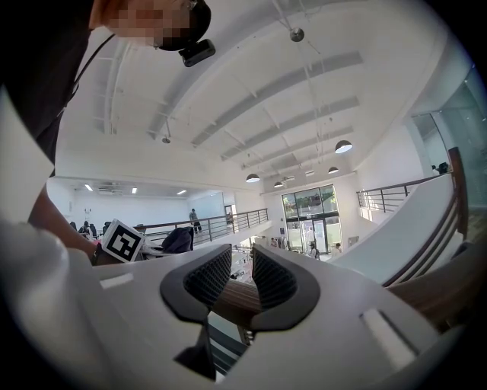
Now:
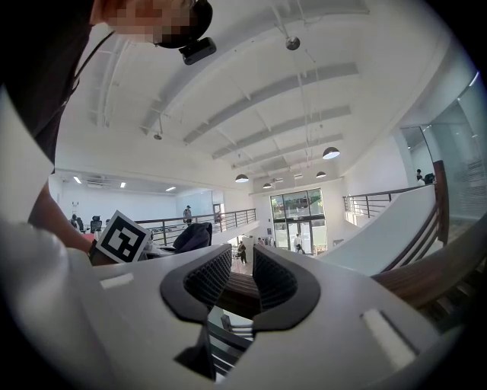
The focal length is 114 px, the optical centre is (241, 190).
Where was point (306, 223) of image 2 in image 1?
[319, 221]
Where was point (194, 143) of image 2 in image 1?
[203, 145]
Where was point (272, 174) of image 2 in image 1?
[282, 173]
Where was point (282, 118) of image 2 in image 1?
[290, 114]
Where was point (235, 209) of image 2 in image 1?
[247, 210]
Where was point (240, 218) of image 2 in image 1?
[251, 219]
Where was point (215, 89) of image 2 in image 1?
[221, 89]
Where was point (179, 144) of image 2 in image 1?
[188, 146]
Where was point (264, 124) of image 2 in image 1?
[272, 121]
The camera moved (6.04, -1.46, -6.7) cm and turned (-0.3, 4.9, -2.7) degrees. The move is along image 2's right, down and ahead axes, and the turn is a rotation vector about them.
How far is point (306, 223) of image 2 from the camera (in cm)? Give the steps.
Same point in image 1: (319, 221)
Lens distortion: too large to triangulate
Estimated depth ~ 635.6 cm
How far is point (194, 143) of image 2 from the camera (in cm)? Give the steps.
Same point in image 1: (203, 145)
Lens distortion: small
With the camera's turn undone = (203, 145) rotated by (0.3, -4.9, 2.7) degrees = (194, 141)
Shift in y = 141 - 143 = -2 px, too small to triangulate
Estimated depth ~ 384.9 cm
